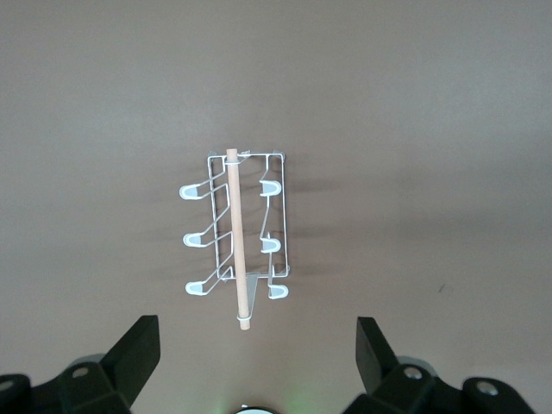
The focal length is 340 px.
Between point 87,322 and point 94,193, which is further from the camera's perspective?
point 87,322

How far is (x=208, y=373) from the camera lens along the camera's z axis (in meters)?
0.681

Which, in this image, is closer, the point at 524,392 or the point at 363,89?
the point at 363,89

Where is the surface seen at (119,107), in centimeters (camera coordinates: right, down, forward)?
(-27.7, -18.0, 57.8)

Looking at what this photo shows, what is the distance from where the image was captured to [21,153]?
595 mm

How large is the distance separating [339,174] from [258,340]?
36.1 cm

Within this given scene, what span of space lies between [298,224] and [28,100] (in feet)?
1.711

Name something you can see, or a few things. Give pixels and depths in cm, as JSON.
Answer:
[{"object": "cup holder", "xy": [268, 245], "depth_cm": 46.0}]

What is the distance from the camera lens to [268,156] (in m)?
0.588

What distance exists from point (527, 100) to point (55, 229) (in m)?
0.876

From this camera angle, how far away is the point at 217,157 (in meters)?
0.588

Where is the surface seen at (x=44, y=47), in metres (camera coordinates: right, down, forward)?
(-0.396, -0.277, 0.560)

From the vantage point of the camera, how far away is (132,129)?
0.585 metres

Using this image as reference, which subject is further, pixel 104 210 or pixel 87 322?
pixel 87 322

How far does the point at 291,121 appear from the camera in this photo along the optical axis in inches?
22.76

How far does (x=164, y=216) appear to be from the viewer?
61.6 cm

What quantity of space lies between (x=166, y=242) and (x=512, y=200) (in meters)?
0.640

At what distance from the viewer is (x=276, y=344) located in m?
0.665
